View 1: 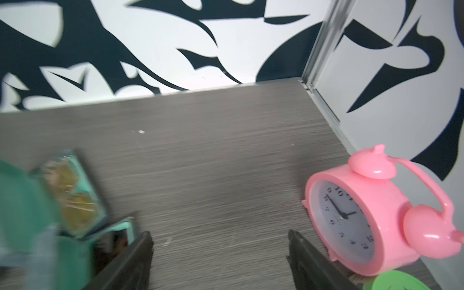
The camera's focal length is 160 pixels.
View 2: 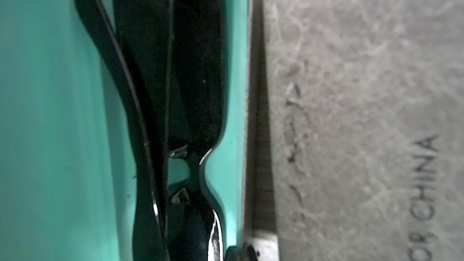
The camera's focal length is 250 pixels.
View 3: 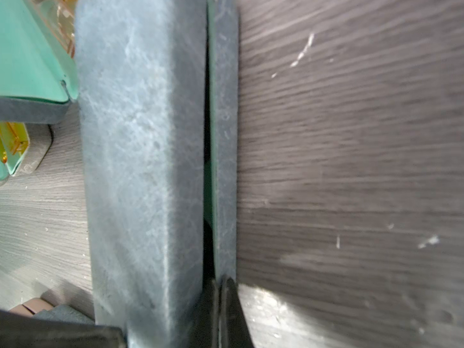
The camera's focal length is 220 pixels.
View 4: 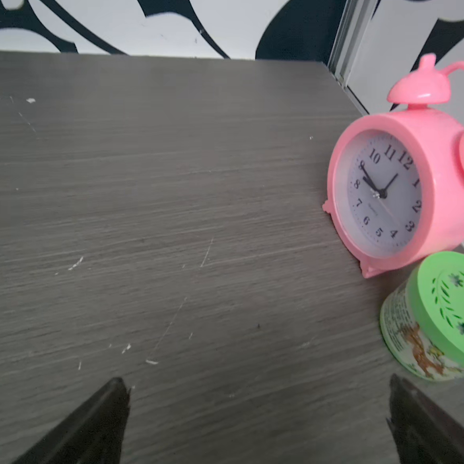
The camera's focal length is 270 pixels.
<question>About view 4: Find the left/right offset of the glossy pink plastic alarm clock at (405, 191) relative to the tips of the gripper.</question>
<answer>9.4 cm to the right to line up with the glossy pink plastic alarm clock at (405, 191).</answer>
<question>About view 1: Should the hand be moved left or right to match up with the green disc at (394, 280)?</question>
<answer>From what I can see, right.</answer>
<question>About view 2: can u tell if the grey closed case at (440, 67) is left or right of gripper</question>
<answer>The answer is right.</answer>
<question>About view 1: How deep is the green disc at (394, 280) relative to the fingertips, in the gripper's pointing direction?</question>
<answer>2.6 cm or so.</answer>
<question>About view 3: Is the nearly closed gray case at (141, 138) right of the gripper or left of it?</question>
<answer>It's left for the nearly closed gray case at (141, 138).</answer>
